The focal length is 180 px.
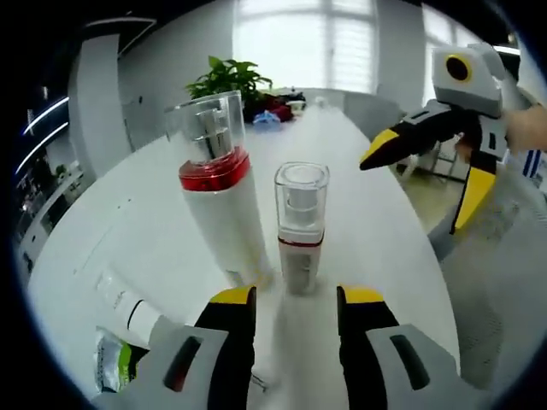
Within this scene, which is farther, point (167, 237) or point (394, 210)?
point (394, 210)

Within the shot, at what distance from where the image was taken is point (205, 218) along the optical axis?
0.100 metres

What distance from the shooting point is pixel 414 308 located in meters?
0.135

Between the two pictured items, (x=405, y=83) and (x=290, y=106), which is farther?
(x=405, y=83)

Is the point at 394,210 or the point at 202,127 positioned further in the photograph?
the point at 394,210

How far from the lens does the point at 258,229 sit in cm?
12.9

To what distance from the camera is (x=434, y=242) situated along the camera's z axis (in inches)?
7.71

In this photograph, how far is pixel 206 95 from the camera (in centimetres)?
60.7

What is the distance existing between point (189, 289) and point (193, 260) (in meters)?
0.042

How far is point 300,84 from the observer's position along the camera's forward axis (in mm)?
1693

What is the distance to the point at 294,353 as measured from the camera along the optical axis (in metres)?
0.117

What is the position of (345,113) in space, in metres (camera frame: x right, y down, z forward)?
(0.423, -0.749, 1.208)

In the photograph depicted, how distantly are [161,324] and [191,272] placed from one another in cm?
7.7

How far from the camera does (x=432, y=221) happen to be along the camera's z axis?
4.080 feet

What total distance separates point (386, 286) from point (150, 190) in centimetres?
47.9

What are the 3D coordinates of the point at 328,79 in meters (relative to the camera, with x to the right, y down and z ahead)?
(0.424, -1.465, 1.616)

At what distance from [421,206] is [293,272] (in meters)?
1.805

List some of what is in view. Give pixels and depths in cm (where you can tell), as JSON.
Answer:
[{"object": "white table", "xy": [376, 222], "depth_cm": 23.9}, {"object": "small bottle", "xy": [301, 229], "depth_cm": 10.1}, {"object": "tall bottle", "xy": [220, 192], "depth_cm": 9.0}, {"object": "white tube", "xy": [128, 306]}]
